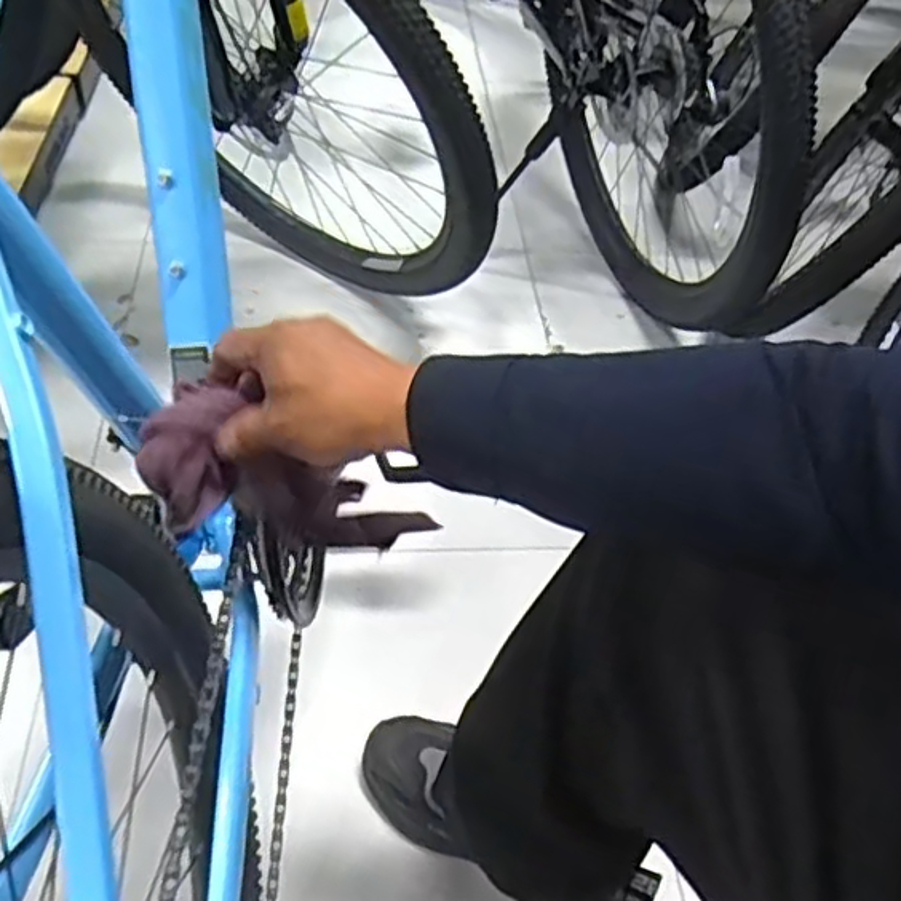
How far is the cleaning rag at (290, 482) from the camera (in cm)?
57.7
